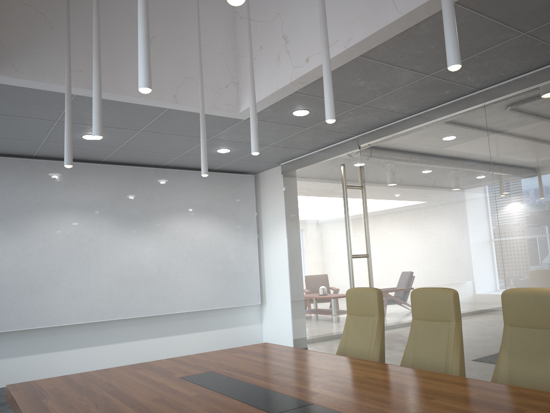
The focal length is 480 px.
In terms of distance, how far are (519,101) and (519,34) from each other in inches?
45.9

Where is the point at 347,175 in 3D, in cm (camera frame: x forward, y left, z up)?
(726, -110, 48)

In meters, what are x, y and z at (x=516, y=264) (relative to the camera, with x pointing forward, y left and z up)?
(5.07, -2.57, -0.62)

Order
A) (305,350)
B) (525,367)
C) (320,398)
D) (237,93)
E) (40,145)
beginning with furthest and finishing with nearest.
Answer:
(40,145) → (237,93) → (305,350) → (525,367) → (320,398)

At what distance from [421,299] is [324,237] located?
3804mm

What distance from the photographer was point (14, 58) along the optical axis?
4.37 metres

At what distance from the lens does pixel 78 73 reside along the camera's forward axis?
15.4 feet

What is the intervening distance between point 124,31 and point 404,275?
4.49m

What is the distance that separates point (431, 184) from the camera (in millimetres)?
5990

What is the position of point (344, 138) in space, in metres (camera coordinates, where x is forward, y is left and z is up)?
(7.17, -1.04, 1.02)

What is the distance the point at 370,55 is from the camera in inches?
171

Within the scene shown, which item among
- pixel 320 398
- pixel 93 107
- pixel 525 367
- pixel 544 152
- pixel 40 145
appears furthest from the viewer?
pixel 40 145

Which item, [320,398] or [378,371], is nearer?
[320,398]

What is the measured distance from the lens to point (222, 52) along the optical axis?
5.67 meters

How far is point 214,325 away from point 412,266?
3991 millimetres

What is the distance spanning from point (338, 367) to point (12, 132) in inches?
196

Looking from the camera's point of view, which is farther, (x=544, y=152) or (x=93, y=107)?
(x=544, y=152)

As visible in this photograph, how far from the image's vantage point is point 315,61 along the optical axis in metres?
4.51

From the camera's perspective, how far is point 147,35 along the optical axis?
103 inches

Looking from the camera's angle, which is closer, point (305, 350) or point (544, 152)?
point (305, 350)

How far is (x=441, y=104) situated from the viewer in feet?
19.1

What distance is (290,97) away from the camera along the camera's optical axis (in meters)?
5.31

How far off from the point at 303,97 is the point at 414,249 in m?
2.47
